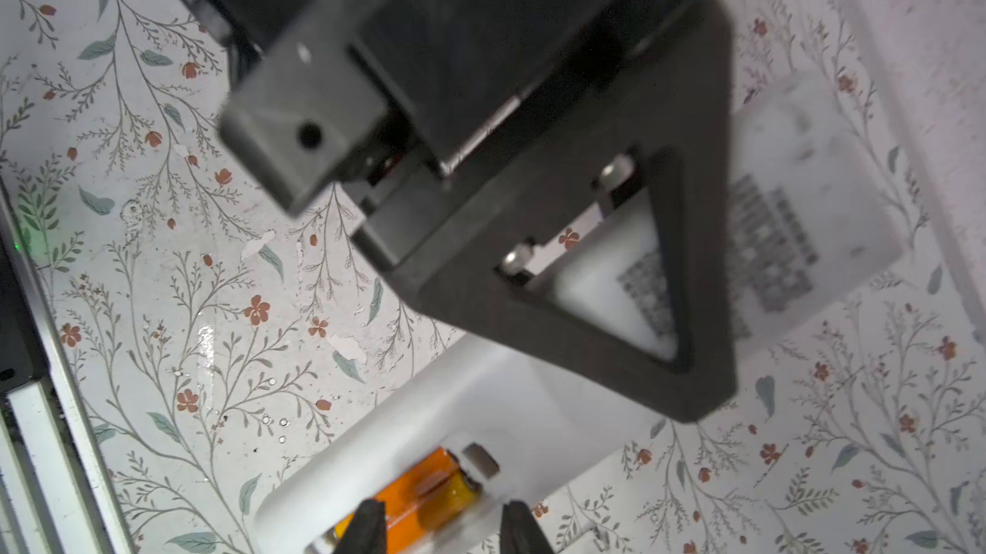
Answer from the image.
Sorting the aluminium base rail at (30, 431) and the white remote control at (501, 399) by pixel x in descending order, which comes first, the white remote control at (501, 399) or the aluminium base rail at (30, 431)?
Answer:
the white remote control
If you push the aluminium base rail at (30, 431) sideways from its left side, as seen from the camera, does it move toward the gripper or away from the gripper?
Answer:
toward the gripper
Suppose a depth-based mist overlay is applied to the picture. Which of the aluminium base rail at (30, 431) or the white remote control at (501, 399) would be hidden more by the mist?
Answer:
the aluminium base rail
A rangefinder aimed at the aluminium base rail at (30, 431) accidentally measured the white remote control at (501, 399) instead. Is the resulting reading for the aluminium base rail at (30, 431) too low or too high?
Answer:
too low
